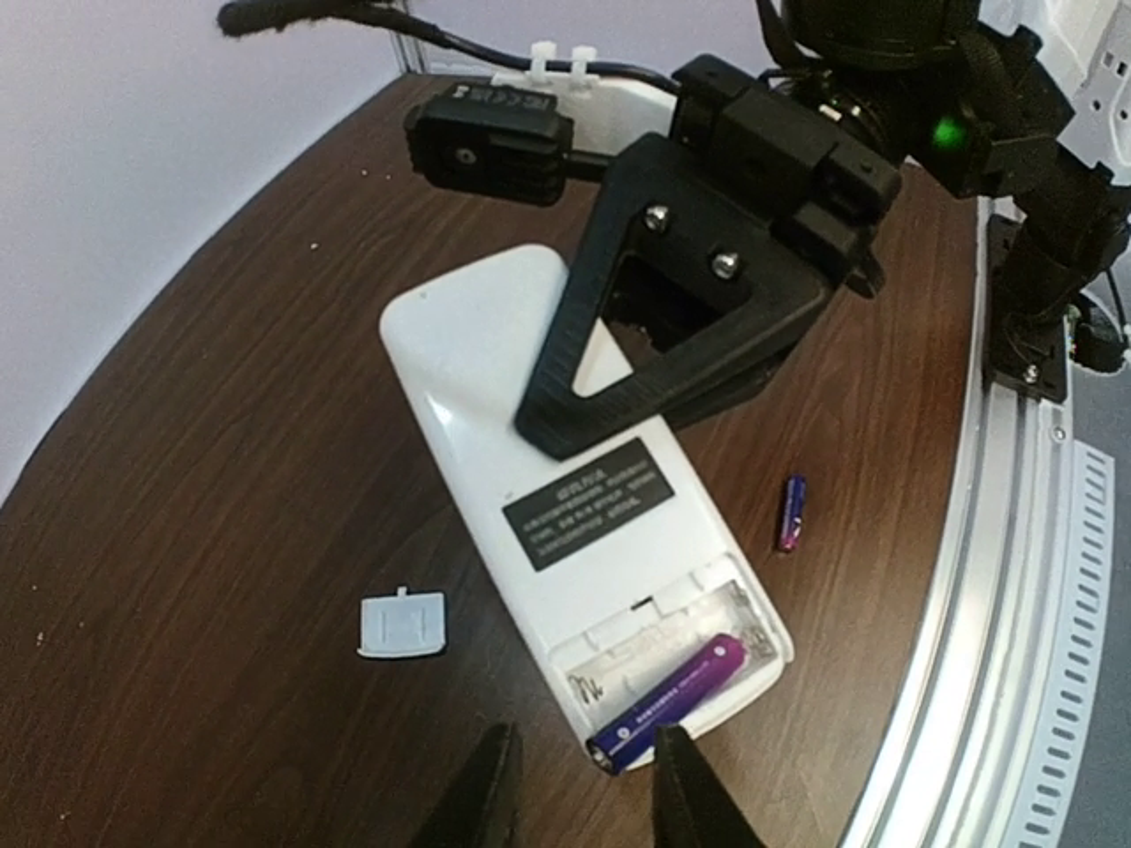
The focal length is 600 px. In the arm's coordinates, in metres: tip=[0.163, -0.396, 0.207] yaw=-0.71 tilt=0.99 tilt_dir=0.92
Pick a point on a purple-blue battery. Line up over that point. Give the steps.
Purple-blue battery: pixel (626, 737)
Spot straight below the gripper: (598, 755)
Error right in the image ~ 0.006 m
Error up in the image ~ 0.004 m
Image right, in the arm's axes = (cos(yaw), sin(yaw)) = (cos(-0.71), sin(-0.71)) = (0.758, -0.652)
Image up, in the arm's axes = (-sin(yaw), cos(yaw)) = (0.652, 0.758)
Move = error right * image right + error up * image up = 0.006 * (0.758, -0.652) + 0.004 * (0.652, 0.758) = (0.007, -0.001) m
New position = tip + move = (0.163, -0.396) + (0.007, -0.001) = (0.170, -0.397) m
Distance to move = sqrt(0.007**2 + (-0.001)**2) = 0.007 m
Lined up before the move (within 0.02 m)? 0.007 < 0.02, so yes
